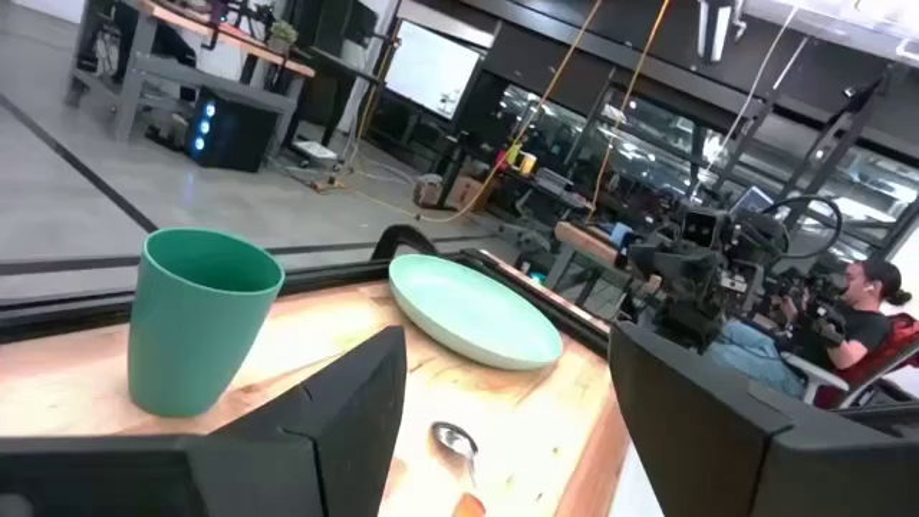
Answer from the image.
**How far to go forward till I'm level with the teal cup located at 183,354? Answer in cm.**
roughly 13.6 cm

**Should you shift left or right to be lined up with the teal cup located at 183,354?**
left

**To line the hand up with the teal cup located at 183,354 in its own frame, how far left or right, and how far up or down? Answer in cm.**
left by 17.3 cm / down by 8.5 cm

